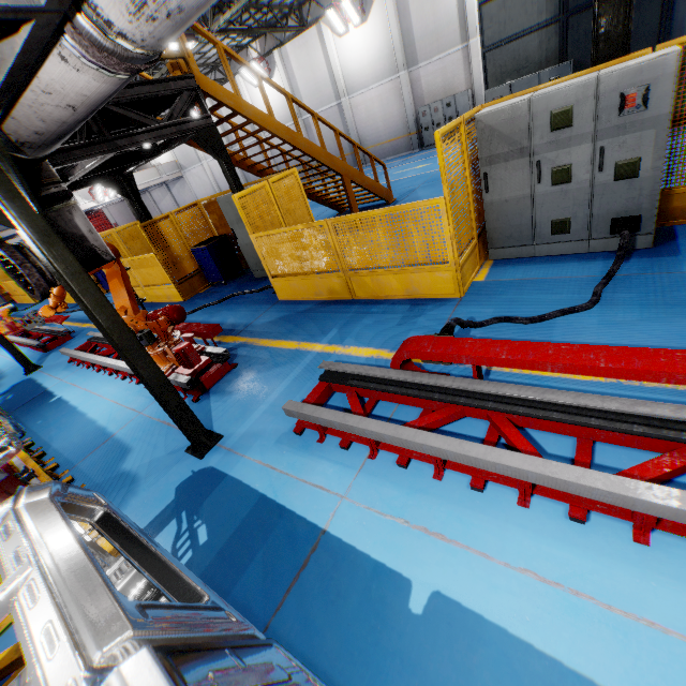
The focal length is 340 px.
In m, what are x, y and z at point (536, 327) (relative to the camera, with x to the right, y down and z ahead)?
(2.30, -0.18, 4.08)

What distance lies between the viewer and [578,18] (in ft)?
28.2

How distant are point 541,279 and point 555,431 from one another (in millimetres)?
2888

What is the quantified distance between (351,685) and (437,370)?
2.83m

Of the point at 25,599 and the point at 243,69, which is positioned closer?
the point at 25,599

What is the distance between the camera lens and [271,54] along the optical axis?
886 inches

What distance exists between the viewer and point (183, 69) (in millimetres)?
6027

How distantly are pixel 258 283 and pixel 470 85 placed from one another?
1753 cm

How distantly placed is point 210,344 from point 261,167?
612cm

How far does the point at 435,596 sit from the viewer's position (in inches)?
87.4

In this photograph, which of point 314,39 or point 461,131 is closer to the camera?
point 461,131

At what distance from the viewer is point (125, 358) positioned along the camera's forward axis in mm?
3438

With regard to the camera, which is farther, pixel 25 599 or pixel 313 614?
pixel 313 614

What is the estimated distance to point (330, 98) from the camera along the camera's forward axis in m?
22.2

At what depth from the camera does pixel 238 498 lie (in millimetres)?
3389

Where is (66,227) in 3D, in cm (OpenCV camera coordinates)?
(-273, -114, 340)

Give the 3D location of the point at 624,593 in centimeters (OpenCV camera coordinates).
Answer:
(160, 142, 195)

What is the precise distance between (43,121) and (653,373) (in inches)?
177

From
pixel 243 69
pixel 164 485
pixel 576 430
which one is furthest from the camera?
pixel 243 69

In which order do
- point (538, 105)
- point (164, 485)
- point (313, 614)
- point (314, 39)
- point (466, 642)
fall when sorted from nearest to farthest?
point (466, 642) < point (313, 614) < point (164, 485) < point (538, 105) < point (314, 39)

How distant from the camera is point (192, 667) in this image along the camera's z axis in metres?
0.79

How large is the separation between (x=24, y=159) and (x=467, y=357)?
13.7ft

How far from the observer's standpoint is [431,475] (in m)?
2.94
